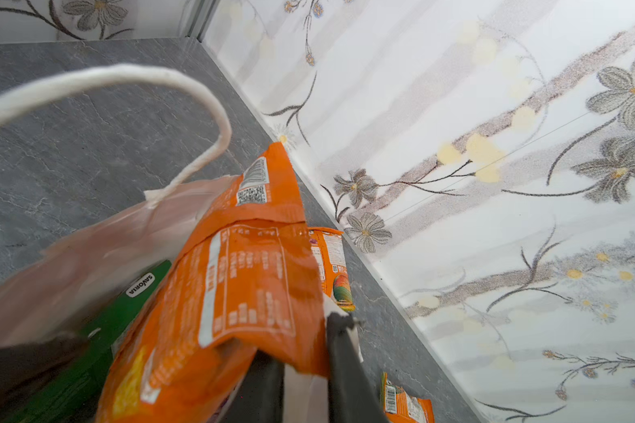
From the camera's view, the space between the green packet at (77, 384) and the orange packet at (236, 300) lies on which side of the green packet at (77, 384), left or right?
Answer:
Right
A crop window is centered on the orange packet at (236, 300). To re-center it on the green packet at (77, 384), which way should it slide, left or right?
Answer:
Left
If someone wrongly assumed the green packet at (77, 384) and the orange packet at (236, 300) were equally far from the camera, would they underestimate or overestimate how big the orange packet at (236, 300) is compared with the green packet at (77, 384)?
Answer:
Overestimate
